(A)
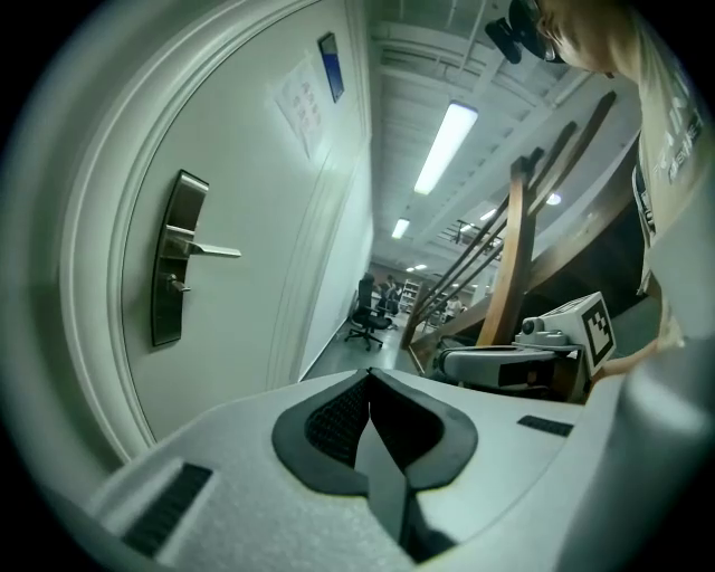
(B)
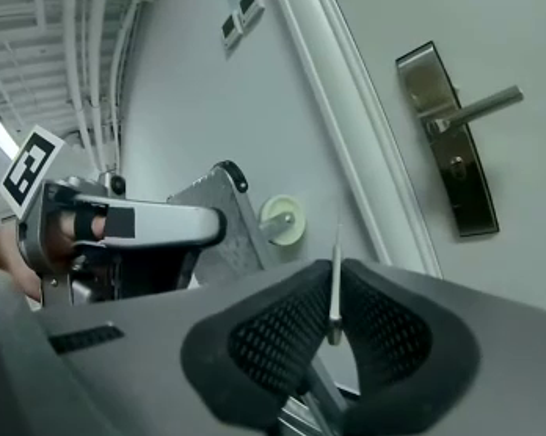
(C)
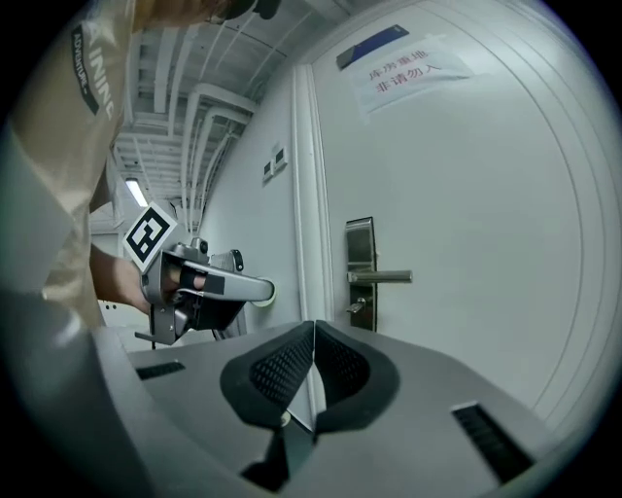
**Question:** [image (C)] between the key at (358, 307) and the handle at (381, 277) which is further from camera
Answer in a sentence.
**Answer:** Of the key at (358, 307) and the handle at (381, 277), the one sitting further away is the key.

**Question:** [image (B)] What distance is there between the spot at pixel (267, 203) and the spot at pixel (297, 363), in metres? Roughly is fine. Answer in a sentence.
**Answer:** The direct distance between the spot at pixel (267, 203) and the spot at pixel (297, 363) works out to 0.50m.

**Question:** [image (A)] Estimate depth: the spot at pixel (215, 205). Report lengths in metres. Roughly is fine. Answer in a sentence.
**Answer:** Looking through the camera, the spot at pixel (215, 205) is about 0.27m away.

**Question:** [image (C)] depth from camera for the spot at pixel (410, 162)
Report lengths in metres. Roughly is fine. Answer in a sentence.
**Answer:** The spot at pixel (410, 162) is at a depth of 0.25m.

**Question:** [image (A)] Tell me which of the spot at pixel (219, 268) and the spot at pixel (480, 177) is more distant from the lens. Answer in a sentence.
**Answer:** Of the spot at pixel (219, 268) and the spot at pixel (480, 177), the camera is farther from the spot at pixel (480, 177).

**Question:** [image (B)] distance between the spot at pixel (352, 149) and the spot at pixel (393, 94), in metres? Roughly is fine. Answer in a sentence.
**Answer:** The distance separating the spot at pixel (352, 149) and the spot at pixel (393, 94) is roughly 0.13m.

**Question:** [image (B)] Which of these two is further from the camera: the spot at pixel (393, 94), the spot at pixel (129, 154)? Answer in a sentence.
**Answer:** From the camera's viewpoint, the farther of the spot at pixel (393, 94) and the spot at pixel (129, 154) is the spot at pixel (129, 154).

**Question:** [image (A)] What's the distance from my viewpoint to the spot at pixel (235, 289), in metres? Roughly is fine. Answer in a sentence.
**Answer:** The range from the camera to the spot at pixel (235, 289) is 0.42m.

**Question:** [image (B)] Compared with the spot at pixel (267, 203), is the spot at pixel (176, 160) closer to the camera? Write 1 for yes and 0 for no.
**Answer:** 0

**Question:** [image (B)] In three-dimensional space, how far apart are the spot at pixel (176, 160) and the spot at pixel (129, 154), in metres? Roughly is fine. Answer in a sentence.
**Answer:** Taking depth into account, the spot at pixel (176, 160) and the spot at pixel (129, 154) are 2.25m apart.

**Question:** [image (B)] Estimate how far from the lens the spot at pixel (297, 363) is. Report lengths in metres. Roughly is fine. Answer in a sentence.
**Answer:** The distance from the camera to the spot at pixel (297, 363) is 0.10m.

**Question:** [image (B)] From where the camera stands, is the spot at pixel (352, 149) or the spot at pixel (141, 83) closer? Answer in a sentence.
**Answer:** Between the spot at pixel (352, 149) and the spot at pixel (141, 83), the one more in the foreground is the spot at pixel (352, 149).

